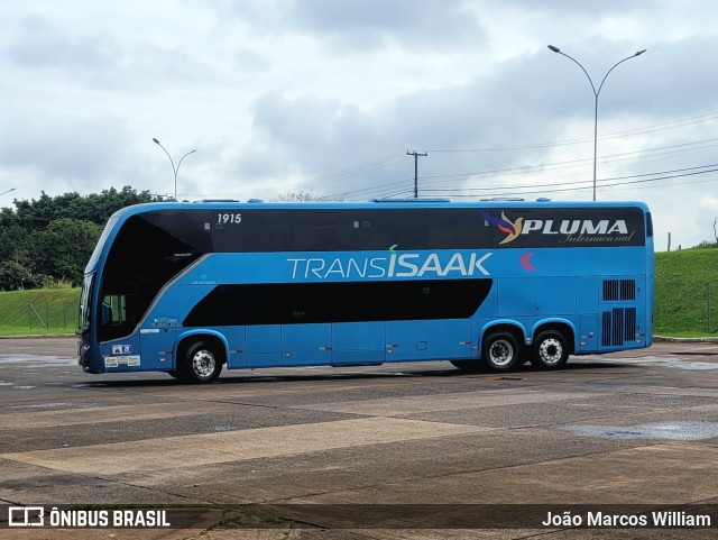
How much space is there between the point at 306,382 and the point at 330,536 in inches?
638

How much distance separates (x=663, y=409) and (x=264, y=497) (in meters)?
8.68

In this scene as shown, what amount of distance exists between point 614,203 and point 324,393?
33.1ft

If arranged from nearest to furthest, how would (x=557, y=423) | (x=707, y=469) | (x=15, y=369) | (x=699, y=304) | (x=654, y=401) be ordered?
(x=707, y=469) → (x=557, y=423) → (x=654, y=401) → (x=15, y=369) → (x=699, y=304)

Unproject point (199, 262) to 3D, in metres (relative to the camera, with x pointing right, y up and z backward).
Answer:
(-3.42, 0.17, -23.77)

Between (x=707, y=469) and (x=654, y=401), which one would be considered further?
(x=654, y=401)

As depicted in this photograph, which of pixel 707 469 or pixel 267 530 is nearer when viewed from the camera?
pixel 267 530

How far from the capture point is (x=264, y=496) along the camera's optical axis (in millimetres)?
9219

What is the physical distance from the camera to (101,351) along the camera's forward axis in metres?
23.2

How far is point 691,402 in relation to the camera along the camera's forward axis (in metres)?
17.1

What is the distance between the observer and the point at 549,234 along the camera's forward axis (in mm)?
26078

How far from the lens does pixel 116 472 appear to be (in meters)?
10.7

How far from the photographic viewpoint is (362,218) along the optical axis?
24.9 meters

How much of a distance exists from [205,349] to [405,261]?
4874 millimetres

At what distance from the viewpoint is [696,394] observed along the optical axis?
60.9 feet

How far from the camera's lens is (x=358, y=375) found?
1017 inches

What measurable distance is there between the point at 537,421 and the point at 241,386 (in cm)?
932

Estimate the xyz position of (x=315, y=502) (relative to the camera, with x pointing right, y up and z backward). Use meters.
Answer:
(-0.35, -1.87, -8.95)

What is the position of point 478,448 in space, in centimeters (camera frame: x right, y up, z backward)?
(130, -194, -1205)

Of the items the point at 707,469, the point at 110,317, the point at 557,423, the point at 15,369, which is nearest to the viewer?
the point at 707,469

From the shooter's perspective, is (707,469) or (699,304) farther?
(699,304)

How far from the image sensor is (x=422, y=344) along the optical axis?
2511 cm

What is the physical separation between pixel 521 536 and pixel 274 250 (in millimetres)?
17039
